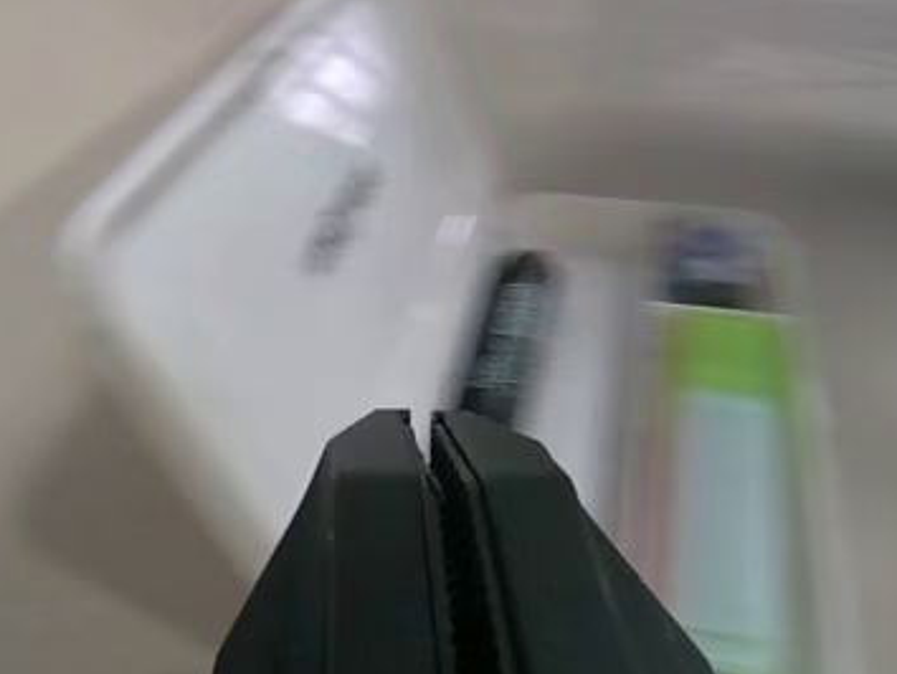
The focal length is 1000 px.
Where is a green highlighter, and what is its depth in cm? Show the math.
Location: (728, 404)
Edge pixels: (670, 510), (792, 507)
Size in pixels = √((792 − 670)² + (510 − 507)²) = 122 px
Physical size ≈ 2.9 cm
Distance from the camera = focal length × physical size / size in pixels = 1000 × 2.9 / 122 = 23.8 cm
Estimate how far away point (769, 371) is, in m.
0.259
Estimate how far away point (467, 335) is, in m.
0.274
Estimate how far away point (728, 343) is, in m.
0.266
